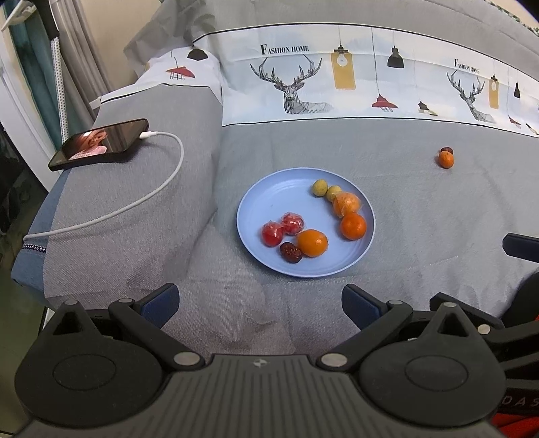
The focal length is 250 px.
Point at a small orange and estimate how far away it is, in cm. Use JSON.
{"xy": [352, 224], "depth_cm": 32.9}
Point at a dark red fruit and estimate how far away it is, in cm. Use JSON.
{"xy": [290, 253], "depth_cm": 32.6}
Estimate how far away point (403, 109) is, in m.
0.557
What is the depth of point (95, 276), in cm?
18.5
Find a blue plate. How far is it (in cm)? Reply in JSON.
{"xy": [281, 192], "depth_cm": 40.6}
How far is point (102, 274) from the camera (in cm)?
18.8
